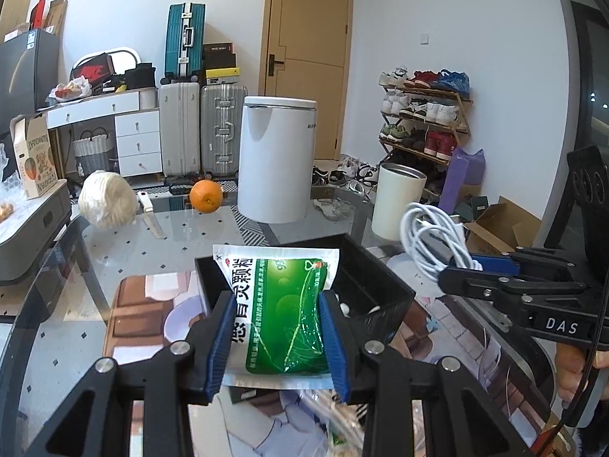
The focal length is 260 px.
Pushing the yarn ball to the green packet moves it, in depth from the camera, closer
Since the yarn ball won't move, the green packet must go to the left in the image to meet it.
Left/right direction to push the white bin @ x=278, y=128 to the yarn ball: left.
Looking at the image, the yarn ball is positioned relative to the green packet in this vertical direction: up.
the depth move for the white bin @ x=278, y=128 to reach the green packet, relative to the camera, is closer
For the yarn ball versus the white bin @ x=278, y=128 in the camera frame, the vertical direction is down.
